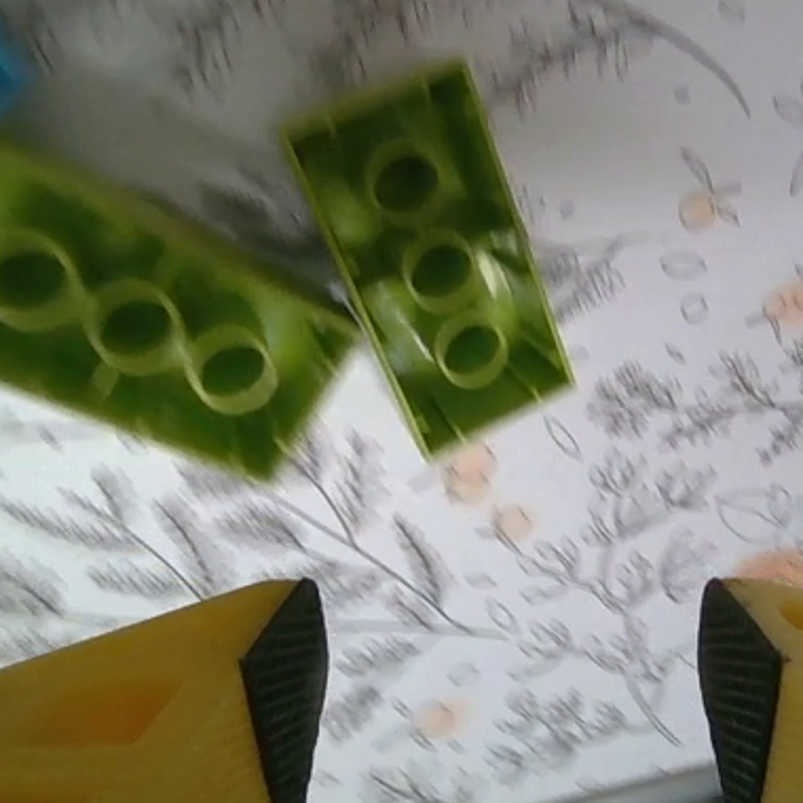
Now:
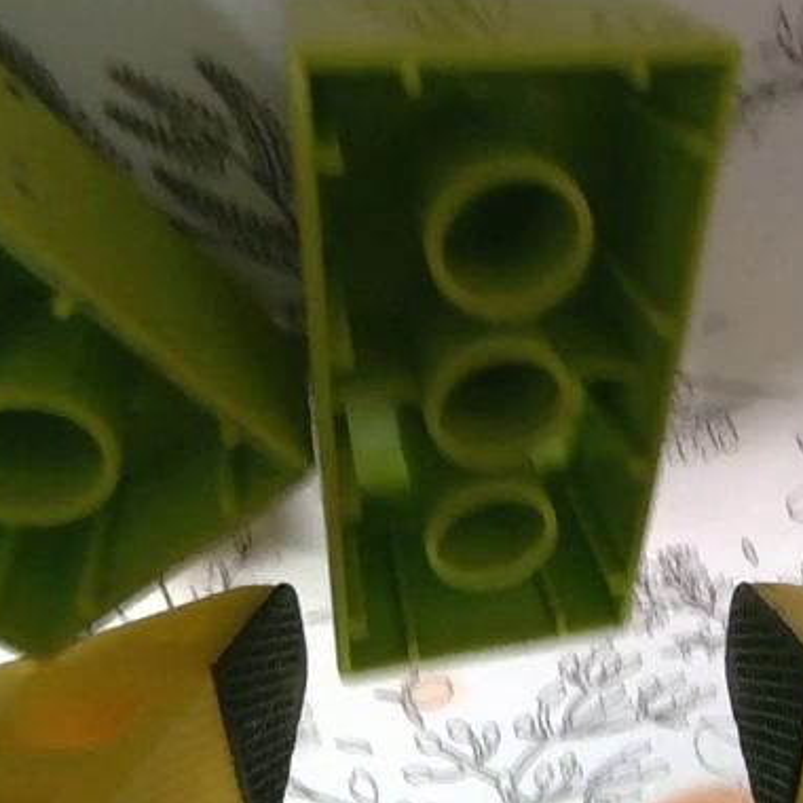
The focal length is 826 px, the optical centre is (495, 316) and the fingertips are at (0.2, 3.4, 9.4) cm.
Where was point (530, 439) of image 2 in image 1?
[465, 286]
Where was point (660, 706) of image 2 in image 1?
[679, 494]
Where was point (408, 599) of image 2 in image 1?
[444, 405]
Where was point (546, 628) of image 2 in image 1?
[527, 397]
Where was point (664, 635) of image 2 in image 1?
[651, 434]
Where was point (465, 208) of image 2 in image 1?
[380, 177]
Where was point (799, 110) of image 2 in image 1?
[549, 77]
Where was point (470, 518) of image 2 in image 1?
[455, 341]
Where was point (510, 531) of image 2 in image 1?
[481, 346]
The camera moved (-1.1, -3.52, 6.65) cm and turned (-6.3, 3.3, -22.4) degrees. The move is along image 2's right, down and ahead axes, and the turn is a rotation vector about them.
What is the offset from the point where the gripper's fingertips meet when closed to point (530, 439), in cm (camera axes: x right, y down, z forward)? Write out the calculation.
In image 1: (465, 286)
Lens distortion: small
Corrected for the turn = (465, 286) rotated by (6.3, -3.3, 22.4) degrees = (449, 178)
Disparity in y = 178 − 439 = -261 px
Pixels from centre = 178 − 316 = -138 px
Depth = (focal length × move down − pixels from centre × move ahead) / disparity = (826 × (-3.52) − (-138) × 6.65) / (-261) = (-2907.52 − (-917.7)) / (-261) = -1989.82 / (-261) = 7.6 cm
Right of the camera = (x − centre x) × depth / focal length = (530 − 495) × 7.6 / 826 = 0.3 cm
Down from the camera = (y − centre y) × depth / focal length = (439 − 316) × 7.6 / 826 = 1.1 cm
Offset = (right, down, depth) − fingertips = (0.3, 1.1, 7.6) − (0.2, 3.4, 9.4) = (0.1, -2.3, -1.8) cm
Between the fingers? no
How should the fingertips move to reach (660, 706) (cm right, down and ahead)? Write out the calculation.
In image 1: (679, 494)
Lens distortion: small
Corrected for the turn = (679, 494) rotated by (6.3, -3.3, 22.4) degrees = (566, 447)
Disparity in y = 447 − 706 = -259 px
Pixels from centre = 447 − 316 = 131 px
Depth = (focal length × move down − pixels from centre × move ahead) / disparity = (826 × (-3.52) − 131 × 6.65) / (-259) = (-2907.52 − 871.15) / (-259) = -3778.67 / (-259) = 14.6 cm
Right of the camera = (x − centre x) × depth / focal length = (660 − 495) × 14.6 / 826 = 2.9 cm
Down from the camera = (y − centre y) × depth / focal length = (706 − 316) × 14.6 / 826 = 6.9 cm
Offset = (right, down, depth) − fingertips = (2.9, 6.9, 14.6) − (0.2, 3.4, 9.4) = (2.7, 3.5, 5.2) cm
Between the fingers? no
